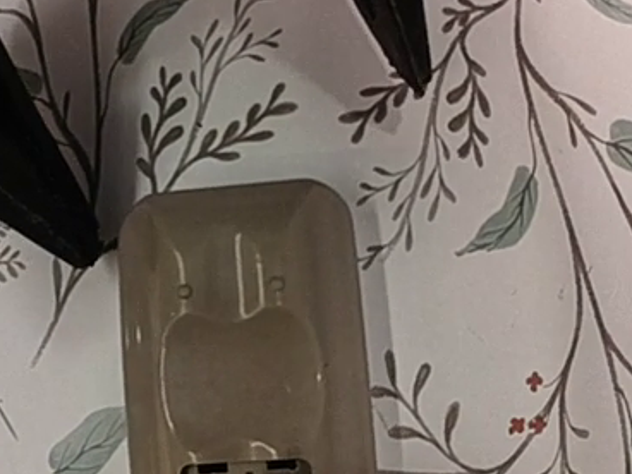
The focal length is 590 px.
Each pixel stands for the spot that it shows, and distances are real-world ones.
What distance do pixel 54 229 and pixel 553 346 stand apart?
0.368 feet

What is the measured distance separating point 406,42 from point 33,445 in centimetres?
12.4

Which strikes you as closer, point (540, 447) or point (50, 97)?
point (540, 447)

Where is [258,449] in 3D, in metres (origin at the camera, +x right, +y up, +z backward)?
(-0.010, -0.038, -0.100)

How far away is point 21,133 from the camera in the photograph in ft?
0.375

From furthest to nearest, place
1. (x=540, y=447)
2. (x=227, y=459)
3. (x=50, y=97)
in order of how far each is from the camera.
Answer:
(x=50, y=97) > (x=540, y=447) > (x=227, y=459)

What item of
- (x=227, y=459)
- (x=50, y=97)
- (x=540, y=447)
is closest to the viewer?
(x=227, y=459)

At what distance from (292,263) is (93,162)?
0.207ft

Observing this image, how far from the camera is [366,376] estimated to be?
11.1 centimetres

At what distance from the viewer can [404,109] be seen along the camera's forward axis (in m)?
0.138

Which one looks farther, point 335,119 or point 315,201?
point 335,119

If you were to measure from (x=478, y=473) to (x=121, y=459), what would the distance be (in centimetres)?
8.0

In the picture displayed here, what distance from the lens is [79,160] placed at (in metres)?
0.138

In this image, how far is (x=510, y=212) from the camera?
0.430 ft

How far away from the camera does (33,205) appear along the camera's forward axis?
0.109 meters

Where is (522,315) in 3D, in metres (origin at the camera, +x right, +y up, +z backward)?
(0.047, -0.018, -0.126)

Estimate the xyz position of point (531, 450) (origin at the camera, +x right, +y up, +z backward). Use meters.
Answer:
(0.048, -0.048, -0.119)

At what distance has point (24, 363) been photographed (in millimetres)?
128

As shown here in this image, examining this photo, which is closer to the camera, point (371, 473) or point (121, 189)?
point (371, 473)

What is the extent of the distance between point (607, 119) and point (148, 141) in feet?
0.380

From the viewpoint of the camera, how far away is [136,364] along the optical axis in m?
0.106

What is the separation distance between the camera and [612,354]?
123mm

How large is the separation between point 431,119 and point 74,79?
0.306ft
